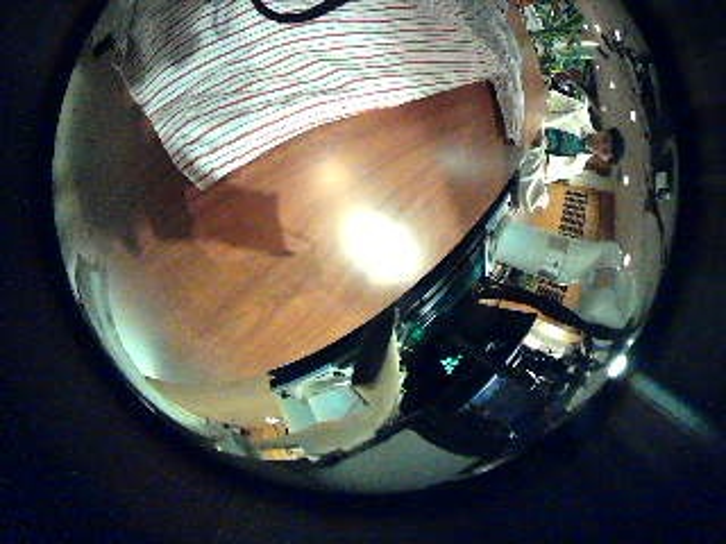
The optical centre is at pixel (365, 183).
Are the camera and the table at <341, 250> more than 2 inches apart?
Yes.

Are the camera and the spot at <216, 189> more than 4.7 inches apart?
No.

Are the camera and the spot at <252, 214> more than 1 inch apart?
Yes.

